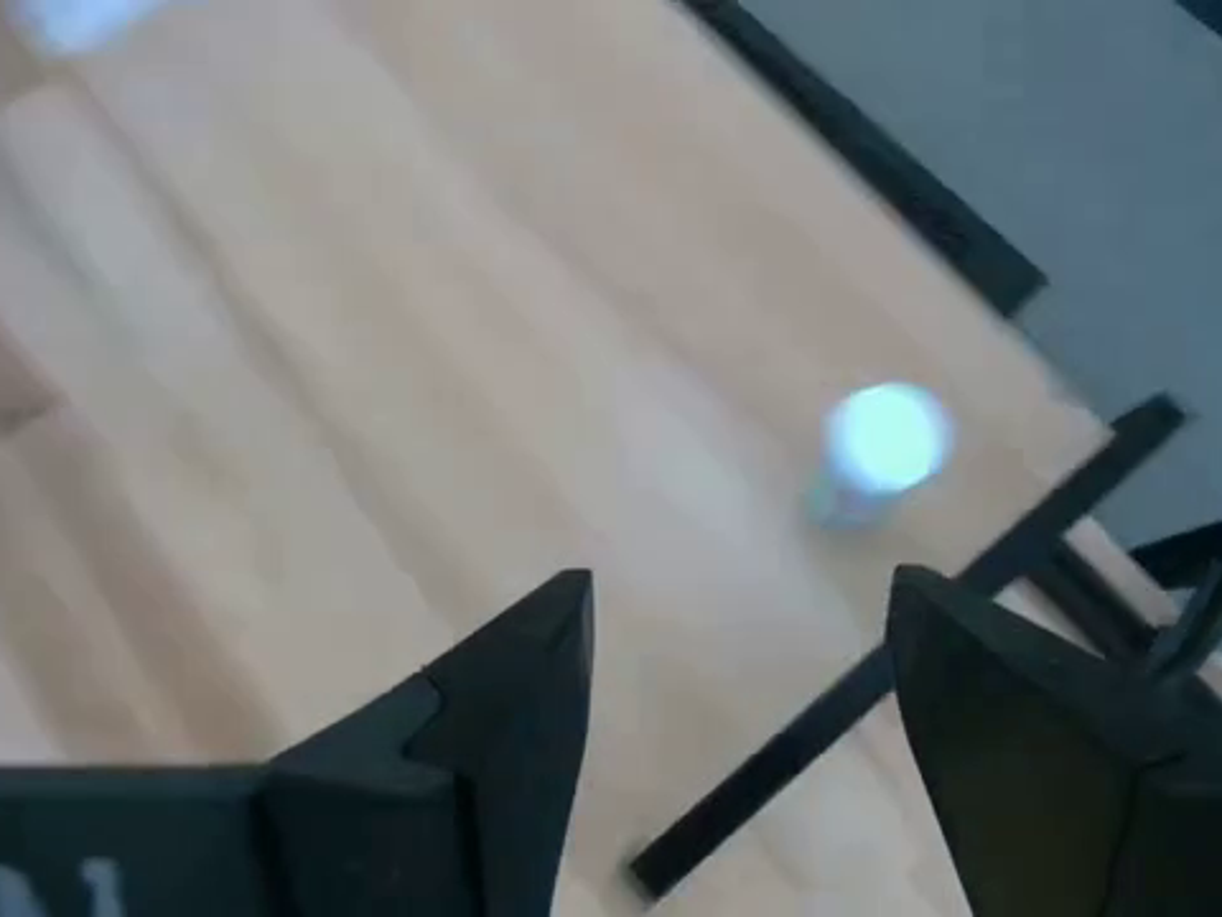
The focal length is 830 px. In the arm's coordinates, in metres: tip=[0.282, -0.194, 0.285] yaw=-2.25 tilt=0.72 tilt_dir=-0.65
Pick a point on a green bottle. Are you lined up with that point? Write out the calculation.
Green bottle: at (882, 447)
Spot straight below the gripper: (714, 699)
Gap right in the picture ~ 0.039 m
Gap up in the picture ~ 0.053 m
Picture right, in the arm's axes = (cos(yaw), sin(yaw)) = (cos(-2.25), sin(-2.25)) = (-0.628, -0.778)
Picture up, in the arm's axes = (-sin(yaw), cos(yaw)) = (0.778, -0.628)
Move = gap right * picture right + gap up * picture up = 0.039 * (-0.628, -0.778) + 0.053 * (0.778, -0.628) = (0.017, -0.064) m
Target = tip + move = (0.282, -0.194) + (0.017, -0.064) = (0.299, -0.258) m
Distance to move = sqrt(0.017**2 + (-0.064)**2) = 0.066 m
Lined up (within 0.02 m)? 0.066 >= 0.02, so no
